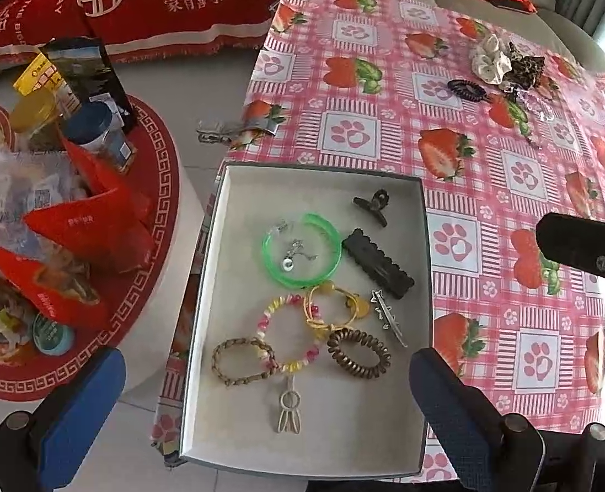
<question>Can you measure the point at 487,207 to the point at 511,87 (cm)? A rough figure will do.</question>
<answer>About 26 centimetres.</answer>
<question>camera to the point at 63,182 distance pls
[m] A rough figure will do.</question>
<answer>The depth is 0.47 metres.</answer>
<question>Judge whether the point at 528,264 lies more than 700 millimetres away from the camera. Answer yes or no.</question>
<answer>no</answer>
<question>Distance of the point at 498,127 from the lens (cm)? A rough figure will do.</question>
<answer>Its depth is about 42 centimetres.</answer>
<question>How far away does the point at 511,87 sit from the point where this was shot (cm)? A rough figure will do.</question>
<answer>45 centimetres from the camera.</answer>
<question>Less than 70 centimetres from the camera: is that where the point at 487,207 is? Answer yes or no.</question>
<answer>yes</answer>
